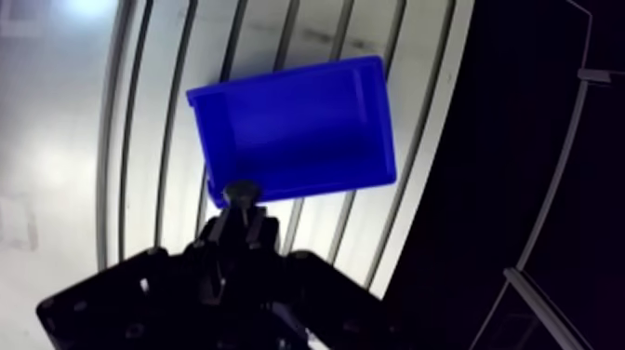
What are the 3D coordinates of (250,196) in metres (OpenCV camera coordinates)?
(-0.027, 0.006, 0.165)

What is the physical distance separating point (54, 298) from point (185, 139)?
273mm

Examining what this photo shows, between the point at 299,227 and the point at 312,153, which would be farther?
the point at 299,227

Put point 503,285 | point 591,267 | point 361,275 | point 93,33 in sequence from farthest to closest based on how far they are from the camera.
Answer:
point 503,285
point 591,267
point 361,275
point 93,33

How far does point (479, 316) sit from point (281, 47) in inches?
67.46

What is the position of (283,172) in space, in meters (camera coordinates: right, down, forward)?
(-0.024, -0.011, 0.337)

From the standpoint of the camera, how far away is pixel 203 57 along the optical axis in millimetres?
325

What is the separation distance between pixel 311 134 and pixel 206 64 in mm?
126

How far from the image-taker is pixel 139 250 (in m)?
0.39

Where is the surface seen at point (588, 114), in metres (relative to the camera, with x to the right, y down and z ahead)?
(1.203, -0.300, 1.165)

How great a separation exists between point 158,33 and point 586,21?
171.0cm

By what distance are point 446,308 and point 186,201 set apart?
152.6cm

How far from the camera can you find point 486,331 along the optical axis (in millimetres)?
1589

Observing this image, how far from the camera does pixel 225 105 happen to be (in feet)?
1.10

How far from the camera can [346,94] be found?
33.3 centimetres

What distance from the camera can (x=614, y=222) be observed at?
3.295 ft

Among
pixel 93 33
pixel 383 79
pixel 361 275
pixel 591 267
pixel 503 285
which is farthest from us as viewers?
pixel 503 285

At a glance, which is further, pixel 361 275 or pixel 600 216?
pixel 600 216

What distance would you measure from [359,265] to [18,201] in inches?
17.98

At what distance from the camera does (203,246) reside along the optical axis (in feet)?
0.44

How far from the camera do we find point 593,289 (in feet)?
3.38

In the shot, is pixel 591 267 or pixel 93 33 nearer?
pixel 93 33

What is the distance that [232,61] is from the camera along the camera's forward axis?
33.2 cm
